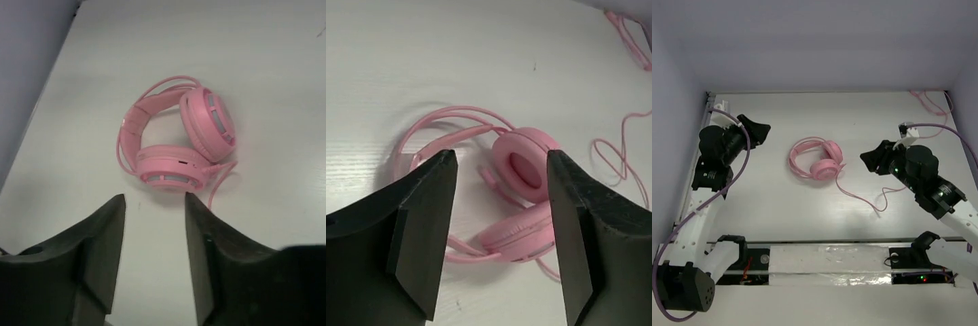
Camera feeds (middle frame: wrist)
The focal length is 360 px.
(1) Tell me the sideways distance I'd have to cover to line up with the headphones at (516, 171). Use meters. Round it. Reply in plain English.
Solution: The TCP must translate sideways to align with the headphones at (516, 171), by 0.01 meters right.
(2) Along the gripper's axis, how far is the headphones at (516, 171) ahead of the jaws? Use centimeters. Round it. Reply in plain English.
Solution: Depth-wise, along the approach, the headphones at (516, 171) lies in front of the fingers by 14 centimeters.
